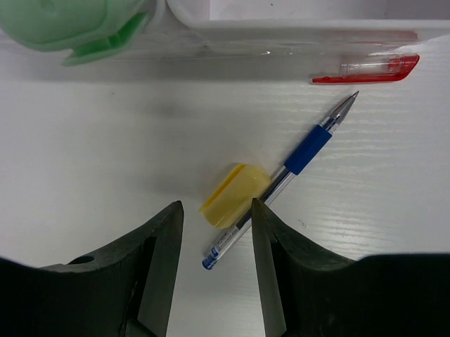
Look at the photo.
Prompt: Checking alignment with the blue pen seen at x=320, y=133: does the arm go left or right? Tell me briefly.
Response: Right, that's it.

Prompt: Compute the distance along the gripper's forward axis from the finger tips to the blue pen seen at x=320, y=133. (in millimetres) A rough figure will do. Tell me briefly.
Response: 31mm ahead.

